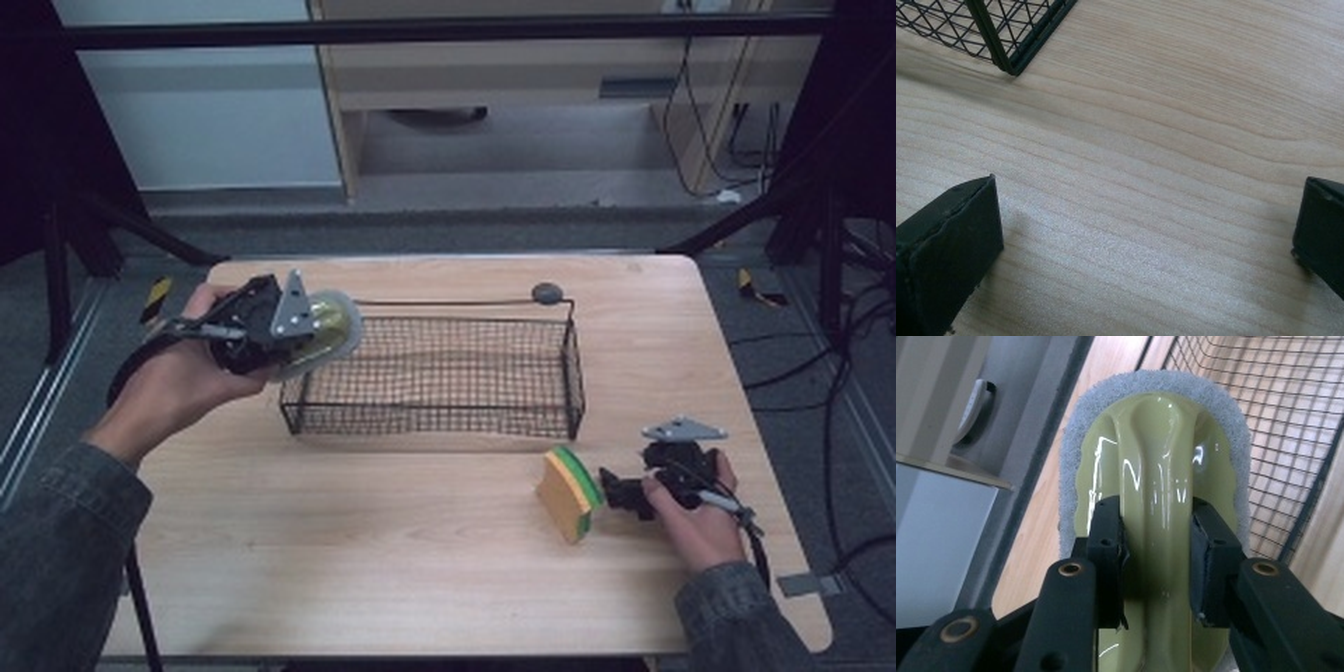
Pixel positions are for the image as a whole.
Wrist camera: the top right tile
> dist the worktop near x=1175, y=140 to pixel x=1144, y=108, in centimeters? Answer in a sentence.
The vector from the worktop near x=1175, y=140 to pixel x=1144, y=108 has a length of 1.8 cm.
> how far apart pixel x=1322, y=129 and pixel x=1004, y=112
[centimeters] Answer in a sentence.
distance from pixel x=1322, y=129 to pixel x=1004, y=112 is roughly 12.2 cm
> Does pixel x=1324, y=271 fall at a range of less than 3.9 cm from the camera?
no
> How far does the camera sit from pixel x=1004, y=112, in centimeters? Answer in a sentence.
The estimated depth of pixel x=1004, y=112 from the camera is 11.9 cm.
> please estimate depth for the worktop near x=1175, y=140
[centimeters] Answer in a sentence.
The camera is separated from the worktop near x=1175, y=140 by 11.3 cm.
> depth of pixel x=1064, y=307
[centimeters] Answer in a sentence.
The range from the camera to pixel x=1064, y=307 is 8.8 cm.
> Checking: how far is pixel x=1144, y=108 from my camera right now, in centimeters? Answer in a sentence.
Pixel x=1144, y=108 lies at roughly 11.9 cm from the camera.
